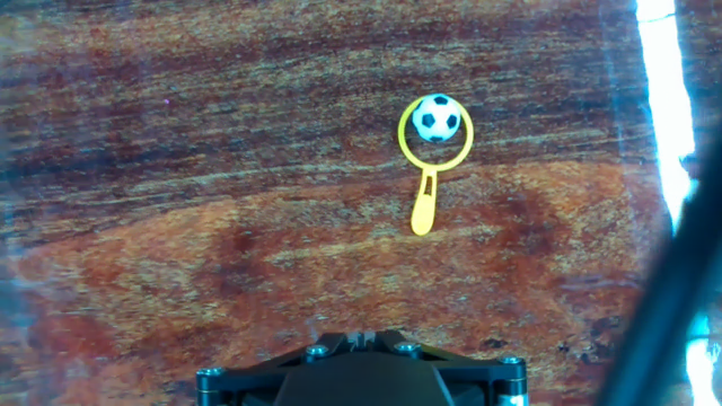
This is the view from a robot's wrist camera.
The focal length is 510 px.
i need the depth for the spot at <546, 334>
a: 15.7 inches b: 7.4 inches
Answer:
a: 15.7 inches
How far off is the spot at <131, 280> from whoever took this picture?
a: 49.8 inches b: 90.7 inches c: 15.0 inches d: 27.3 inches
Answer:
c: 15.0 inches
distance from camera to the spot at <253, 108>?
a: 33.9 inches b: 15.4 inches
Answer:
b: 15.4 inches
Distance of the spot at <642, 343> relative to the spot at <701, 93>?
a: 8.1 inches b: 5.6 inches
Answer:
a: 8.1 inches
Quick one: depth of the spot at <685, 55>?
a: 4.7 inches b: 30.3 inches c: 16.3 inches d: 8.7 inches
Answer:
c: 16.3 inches
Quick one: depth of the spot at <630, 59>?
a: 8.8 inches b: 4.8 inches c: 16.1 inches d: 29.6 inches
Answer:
c: 16.1 inches
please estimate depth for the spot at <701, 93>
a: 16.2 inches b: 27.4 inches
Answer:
a: 16.2 inches
